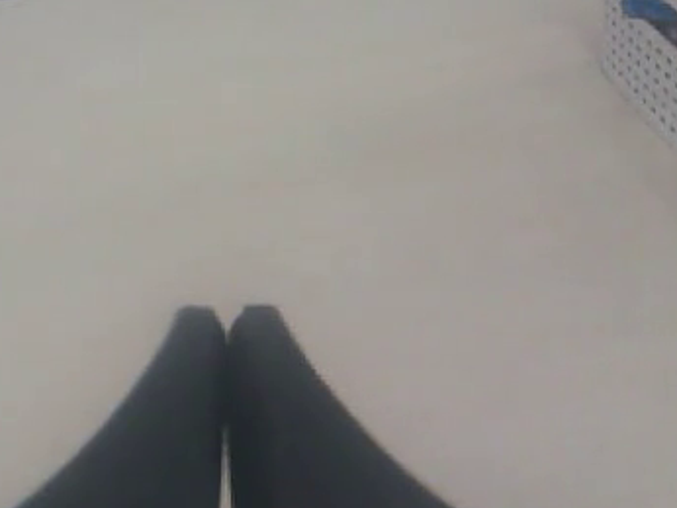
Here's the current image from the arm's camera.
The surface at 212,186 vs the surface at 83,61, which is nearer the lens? the surface at 212,186
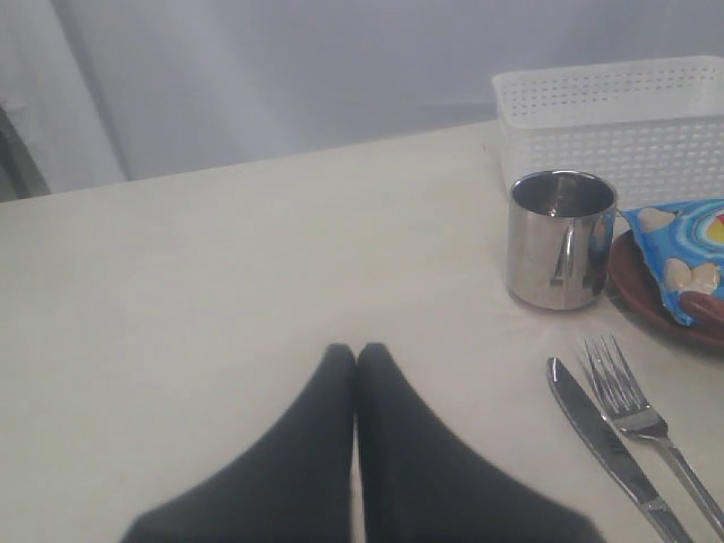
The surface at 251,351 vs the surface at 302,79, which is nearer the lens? the surface at 251,351
